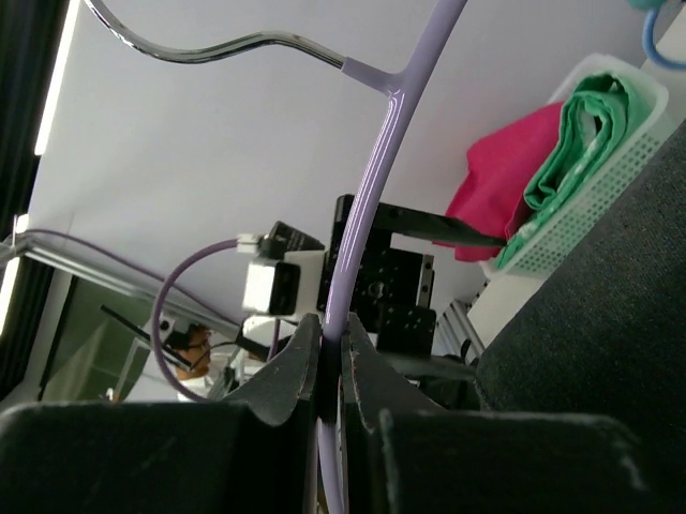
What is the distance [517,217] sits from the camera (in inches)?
25.73

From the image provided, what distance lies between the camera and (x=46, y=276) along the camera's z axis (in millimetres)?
3726

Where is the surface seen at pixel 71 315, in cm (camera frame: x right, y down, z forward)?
(-258.2, 52.1, 395.1)

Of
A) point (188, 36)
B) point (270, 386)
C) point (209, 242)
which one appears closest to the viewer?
point (270, 386)

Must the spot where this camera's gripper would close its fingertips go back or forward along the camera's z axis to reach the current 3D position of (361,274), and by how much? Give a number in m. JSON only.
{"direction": "forward", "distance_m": 0.192}

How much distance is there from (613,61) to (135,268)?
98.2 cm

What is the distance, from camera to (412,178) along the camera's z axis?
0.88m

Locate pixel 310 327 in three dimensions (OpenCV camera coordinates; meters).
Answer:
(-0.010, 0.020, 0.126)

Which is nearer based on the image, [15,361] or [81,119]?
[81,119]

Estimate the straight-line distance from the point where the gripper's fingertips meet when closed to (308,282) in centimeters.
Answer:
19.0

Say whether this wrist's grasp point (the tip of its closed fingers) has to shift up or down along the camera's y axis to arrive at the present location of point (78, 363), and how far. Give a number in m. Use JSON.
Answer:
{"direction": "down", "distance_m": 0.980}

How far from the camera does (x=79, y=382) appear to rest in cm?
405.5

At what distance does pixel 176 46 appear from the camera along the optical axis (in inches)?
29.88

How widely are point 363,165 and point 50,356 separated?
14.923 ft

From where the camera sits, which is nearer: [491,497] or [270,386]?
[491,497]

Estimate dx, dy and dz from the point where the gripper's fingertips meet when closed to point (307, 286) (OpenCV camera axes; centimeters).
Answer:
(-2.5, 0.0, 18.7)

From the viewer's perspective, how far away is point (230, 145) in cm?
83.4

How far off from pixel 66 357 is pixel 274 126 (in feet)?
14.35

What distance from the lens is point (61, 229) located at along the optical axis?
0.90 metres

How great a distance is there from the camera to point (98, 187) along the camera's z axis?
865 mm

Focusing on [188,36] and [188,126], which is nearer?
[188,36]

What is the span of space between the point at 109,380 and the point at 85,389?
0.34 m

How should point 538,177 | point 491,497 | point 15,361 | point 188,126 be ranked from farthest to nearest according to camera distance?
point 15,361 → point 188,126 → point 538,177 → point 491,497

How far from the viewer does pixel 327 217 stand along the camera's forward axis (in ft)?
2.96

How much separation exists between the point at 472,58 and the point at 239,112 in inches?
17.87

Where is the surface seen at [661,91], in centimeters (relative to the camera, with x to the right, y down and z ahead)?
(38.9, -20.6, 50.6)

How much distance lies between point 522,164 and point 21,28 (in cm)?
276.7
